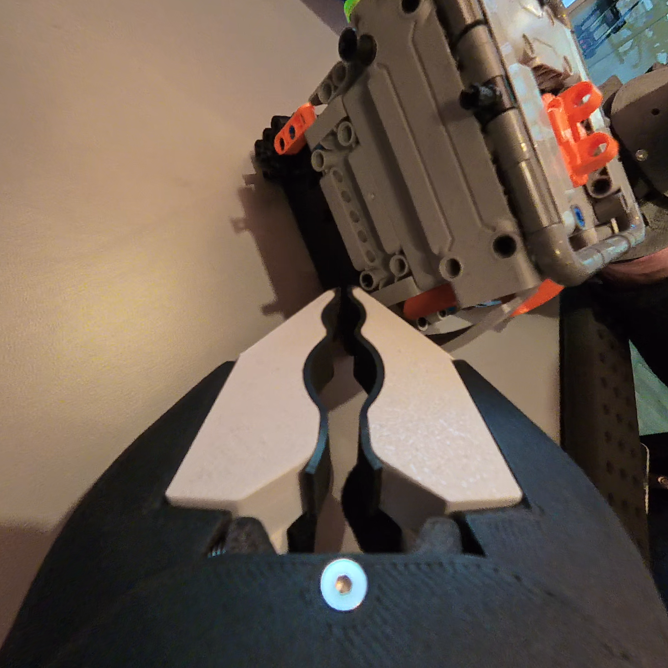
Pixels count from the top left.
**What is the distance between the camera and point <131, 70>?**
0.144 m

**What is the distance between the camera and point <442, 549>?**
0.056 m

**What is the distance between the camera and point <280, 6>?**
0.194 m

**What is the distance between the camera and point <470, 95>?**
0.088 m

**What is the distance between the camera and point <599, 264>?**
0.101 m

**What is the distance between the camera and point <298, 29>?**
0.199 m

